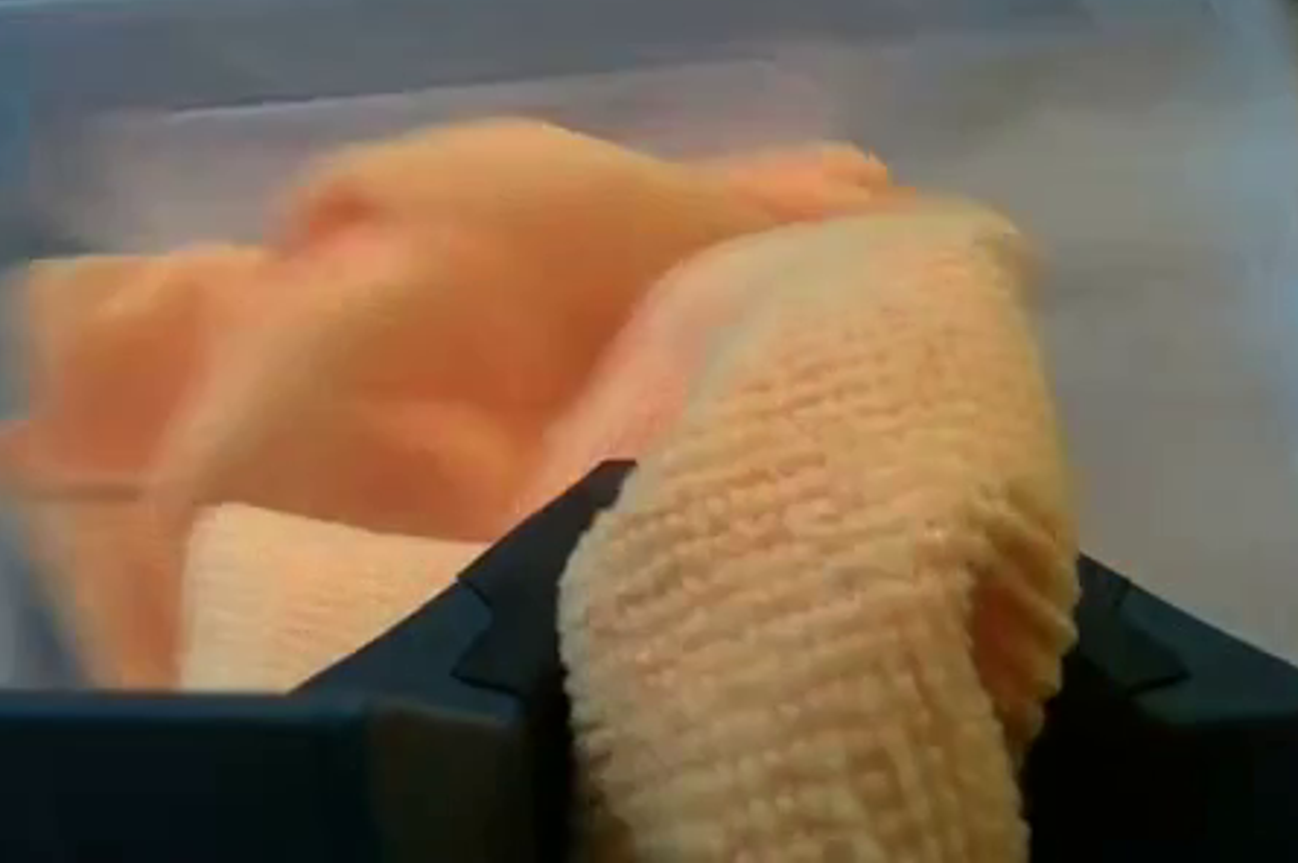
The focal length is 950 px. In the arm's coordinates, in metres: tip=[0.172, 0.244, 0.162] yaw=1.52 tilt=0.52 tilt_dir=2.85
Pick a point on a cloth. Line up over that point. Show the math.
Cloth: at (899, 669)
Going straight down, the gripper lands at: (647, 500)
Error right in the picture ≈ -0.002 m
Error up in the picture ≈ -0.009 m
Picture right, in the arm's axes = (cos(yaw), sin(yaw)) = (cos(1.52), sin(1.52)) = (0.051, 0.999)
Picture up, in the arm's axes = (-sin(yaw), cos(yaw)) = (-0.999, 0.051)
Move = error right × picture right + error up × picture up = -0.002 × (0.051, 0.999) + (-0.009) × (-0.999, 0.051) = (0.009, -0.002) m
Goal = tip + move = (0.172, 0.244) + (0.009, -0.002) = (0.181, 0.242) m
Distance to move = √(0.009² + (-0.002)²) = 0.009 m
Lined up before moving (within 0.02 m)? 0.009 < 0.02, so yes
